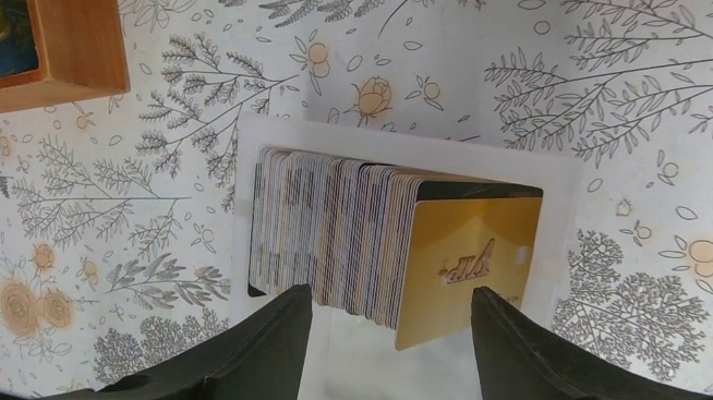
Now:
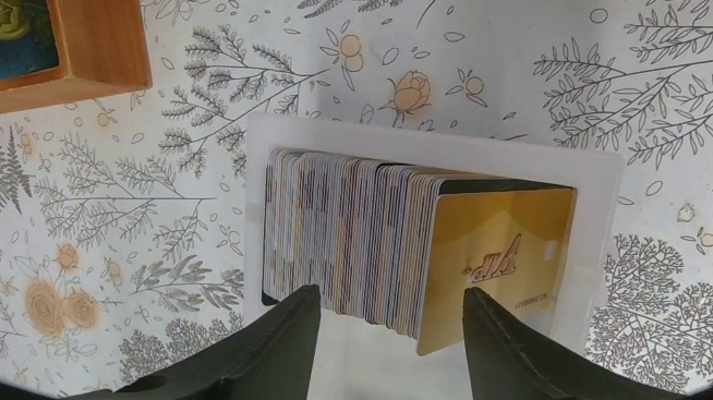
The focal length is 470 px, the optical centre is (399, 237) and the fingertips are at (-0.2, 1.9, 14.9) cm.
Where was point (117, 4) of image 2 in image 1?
[96, 12]
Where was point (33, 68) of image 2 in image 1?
[13, 70]
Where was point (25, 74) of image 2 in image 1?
[5, 76]
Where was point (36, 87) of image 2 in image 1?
[15, 89]
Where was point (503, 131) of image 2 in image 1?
[458, 132]
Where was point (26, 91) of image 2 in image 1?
[6, 92]
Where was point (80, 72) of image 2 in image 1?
[59, 75]
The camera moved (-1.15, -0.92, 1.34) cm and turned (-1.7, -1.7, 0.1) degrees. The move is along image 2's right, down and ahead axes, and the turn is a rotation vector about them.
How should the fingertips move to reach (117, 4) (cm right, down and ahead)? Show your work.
Same point in image 1: (96, 12)
Lens distortion: small
With the camera's turn undone = (96, 12) rotated by (1.7, 1.7, -0.1) degrees = (111, 0)
Shift in x = 111 − 117 = -6 px, too small to triangulate
Depth by eye ≈ 24.9 cm
Right of the camera ≈ -15.2 cm
Down from the camera ≈ -12.5 cm
From the fingertips = (right, down, depth) − fingertips = (-15.2, -12.5, 24.9) − (-0.2, 1.9, 14.9) = (-15.0, -14.4, 10.0) cm
If I closed now, would that point be between the fingertips? no
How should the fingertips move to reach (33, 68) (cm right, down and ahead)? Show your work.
Same point in image 1: (13, 70)
Lens distortion: small
With the camera's turn undone = (13, 70) rotated by (1.7, 1.7, -0.1) degrees = (32, 59)
Shift in y = 59 − 68 = -9 px, too small to triangulate
Depth by eye ≈ 22.9 cm
Right of the camera ≈ -18.1 cm
Down from the camera ≈ -8.4 cm
From the fingertips = (right, down, depth) − fingertips = (-18.1, -8.4, 22.9) − (-0.2, 1.9, 14.9) = (-17.9, -10.3, 8.0) cm
If I closed now, would that point be between the fingertips? no
